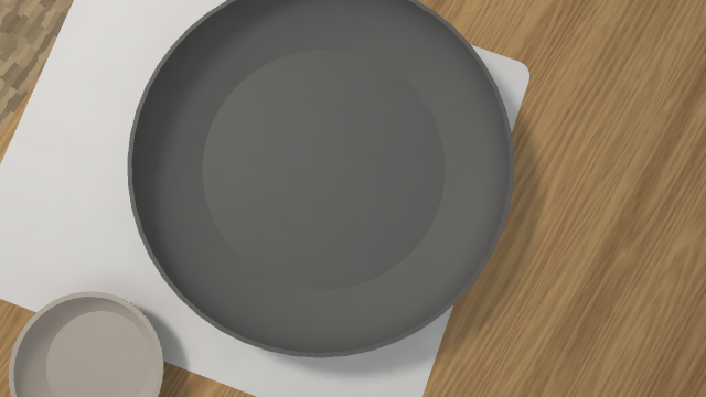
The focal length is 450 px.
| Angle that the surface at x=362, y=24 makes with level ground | 27° |
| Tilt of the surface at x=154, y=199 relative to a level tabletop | 44° |
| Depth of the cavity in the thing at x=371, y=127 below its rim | 28 millimetres |
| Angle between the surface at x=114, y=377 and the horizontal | 0° |
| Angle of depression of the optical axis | 84° |
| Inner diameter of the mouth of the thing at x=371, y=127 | 227 millimetres |
